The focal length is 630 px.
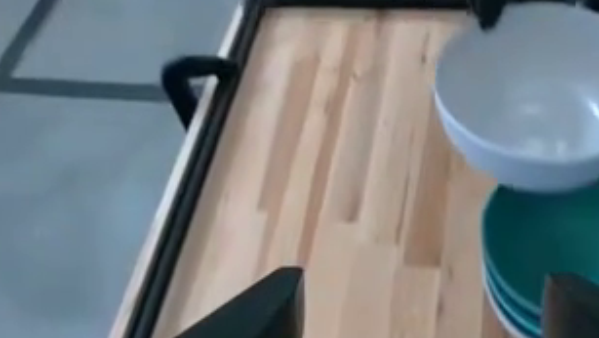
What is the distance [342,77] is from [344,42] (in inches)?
2.49

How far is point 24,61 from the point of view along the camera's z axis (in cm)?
239.1

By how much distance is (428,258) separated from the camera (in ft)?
2.081

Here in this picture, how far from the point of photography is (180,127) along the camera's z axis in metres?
2.034

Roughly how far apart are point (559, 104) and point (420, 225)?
24.4 cm

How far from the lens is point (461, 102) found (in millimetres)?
438

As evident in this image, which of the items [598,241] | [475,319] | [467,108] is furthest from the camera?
[475,319]

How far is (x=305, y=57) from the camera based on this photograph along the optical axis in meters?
0.842

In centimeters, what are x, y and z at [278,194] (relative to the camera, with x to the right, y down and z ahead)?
(-2.2, 2.9, 72.1)

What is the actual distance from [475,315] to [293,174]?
10.35 inches

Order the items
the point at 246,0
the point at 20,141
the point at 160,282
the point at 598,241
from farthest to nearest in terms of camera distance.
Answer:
the point at 20,141 > the point at 246,0 > the point at 160,282 > the point at 598,241

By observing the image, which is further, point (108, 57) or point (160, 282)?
point (108, 57)

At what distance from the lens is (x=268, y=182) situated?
733 mm

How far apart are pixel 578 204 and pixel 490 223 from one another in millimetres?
80

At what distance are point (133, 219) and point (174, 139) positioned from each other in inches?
11.50

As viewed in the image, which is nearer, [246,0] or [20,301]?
[246,0]

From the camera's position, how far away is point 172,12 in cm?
239.2

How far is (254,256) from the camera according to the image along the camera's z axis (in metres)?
0.679

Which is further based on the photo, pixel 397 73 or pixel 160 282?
pixel 397 73

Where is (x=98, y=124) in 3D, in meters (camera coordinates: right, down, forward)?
(-0.635, -0.142, 2.123)

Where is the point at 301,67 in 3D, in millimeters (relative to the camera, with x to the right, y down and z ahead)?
(5, -131, 834)

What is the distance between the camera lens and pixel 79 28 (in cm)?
244.9

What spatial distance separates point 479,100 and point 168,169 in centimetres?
158.3
